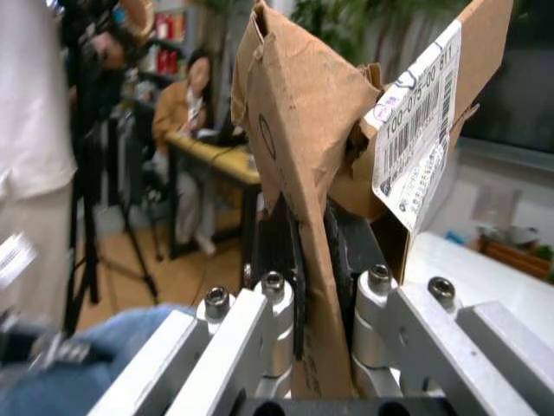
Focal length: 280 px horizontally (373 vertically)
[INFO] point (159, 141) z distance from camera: 7.0ft
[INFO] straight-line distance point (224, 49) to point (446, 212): 9.1ft
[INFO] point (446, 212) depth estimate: 7.8ft
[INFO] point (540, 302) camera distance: 2.2ft
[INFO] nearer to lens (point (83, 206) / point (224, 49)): point (83, 206)
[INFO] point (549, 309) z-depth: 2.1ft
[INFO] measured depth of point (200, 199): 7.0ft
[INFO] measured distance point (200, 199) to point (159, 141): 1.5ft
